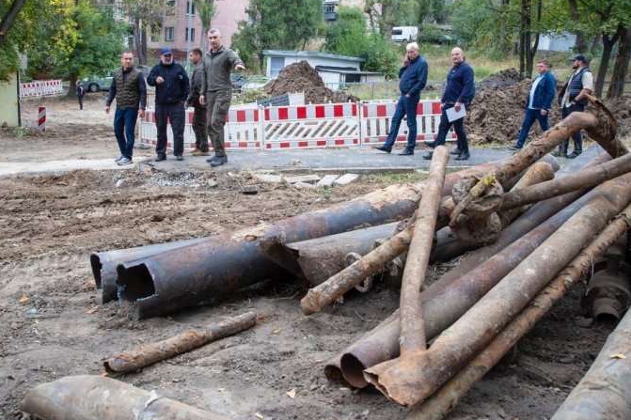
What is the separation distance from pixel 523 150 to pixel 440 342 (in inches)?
84.4

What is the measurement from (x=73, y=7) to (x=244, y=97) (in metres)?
17.3

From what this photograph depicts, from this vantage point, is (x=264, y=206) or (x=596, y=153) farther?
(x=264, y=206)

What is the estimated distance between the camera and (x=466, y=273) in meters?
4.02

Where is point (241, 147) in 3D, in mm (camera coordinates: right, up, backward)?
(-1605, 1342, -14217)

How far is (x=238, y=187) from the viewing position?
32.4 feet

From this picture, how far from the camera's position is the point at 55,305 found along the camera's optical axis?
17.2ft

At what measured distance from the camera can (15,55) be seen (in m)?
21.9

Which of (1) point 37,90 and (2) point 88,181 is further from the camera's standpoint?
(1) point 37,90

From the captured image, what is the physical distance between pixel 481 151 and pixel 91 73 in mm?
30384

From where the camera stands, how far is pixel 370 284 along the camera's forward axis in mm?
4848

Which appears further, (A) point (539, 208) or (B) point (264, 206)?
(B) point (264, 206)

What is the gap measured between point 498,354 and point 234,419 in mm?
1367

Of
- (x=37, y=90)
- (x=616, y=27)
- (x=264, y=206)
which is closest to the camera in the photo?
(x=264, y=206)

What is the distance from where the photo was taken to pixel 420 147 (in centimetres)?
1420

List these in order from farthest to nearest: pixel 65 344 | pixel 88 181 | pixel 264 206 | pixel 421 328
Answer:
1. pixel 88 181
2. pixel 264 206
3. pixel 65 344
4. pixel 421 328

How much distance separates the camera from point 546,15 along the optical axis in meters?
27.1

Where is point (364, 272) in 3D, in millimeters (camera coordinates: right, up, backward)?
(296, -375, -3997)

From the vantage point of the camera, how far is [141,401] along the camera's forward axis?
3156 millimetres

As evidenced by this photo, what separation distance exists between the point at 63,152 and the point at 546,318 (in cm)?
1292

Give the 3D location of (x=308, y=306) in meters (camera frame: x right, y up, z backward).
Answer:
(-0.04, -0.59, -4.04)

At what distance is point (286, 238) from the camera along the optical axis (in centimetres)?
518

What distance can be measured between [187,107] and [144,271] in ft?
26.8
